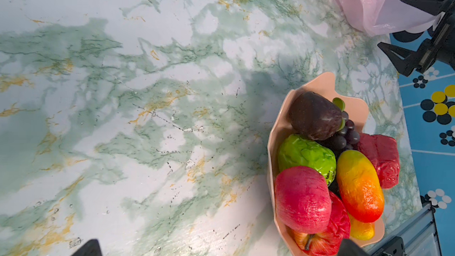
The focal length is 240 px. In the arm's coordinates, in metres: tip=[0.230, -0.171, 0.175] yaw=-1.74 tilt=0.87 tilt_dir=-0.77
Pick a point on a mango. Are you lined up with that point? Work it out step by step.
Mango: pixel (362, 193)
Spot straight below the gripper: (118, 204)
Gap right in the image ~ 0.246 m
Gap up in the image ~ 0.002 m
Image right, in the arm's axes = (cos(yaw), sin(yaw)) = (cos(-1.74), sin(-1.74)) = (-0.168, -0.986)
Image up, in the arm's axes = (-sin(yaw), cos(yaw)) = (0.986, -0.168)
Move = gap right * image right + gap up * image up = 0.246 * (-0.168, -0.986) + 0.002 * (0.986, -0.168) = (-0.039, -0.243) m
Target = tip + move = (0.230, -0.171) + (-0.039, -0.243) = (0.191, -0.414) m
Distance to move = sqrt((-0.039)**2 + (-0.243)**2) = 0.246 m
Lined up (within 0.02 m)? 0.246 >= 0.02, so no
